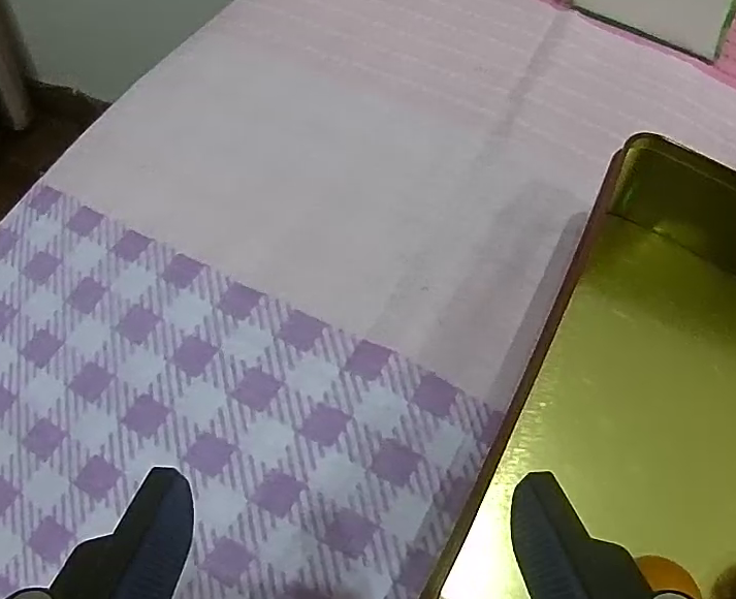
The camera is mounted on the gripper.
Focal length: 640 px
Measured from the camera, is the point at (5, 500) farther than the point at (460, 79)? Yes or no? no
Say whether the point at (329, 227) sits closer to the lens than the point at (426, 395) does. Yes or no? no
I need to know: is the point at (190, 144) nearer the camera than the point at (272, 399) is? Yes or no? no
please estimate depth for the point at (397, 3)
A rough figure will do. Somewhere near 32 cm.
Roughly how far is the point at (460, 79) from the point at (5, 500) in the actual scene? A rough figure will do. approx 26 cm
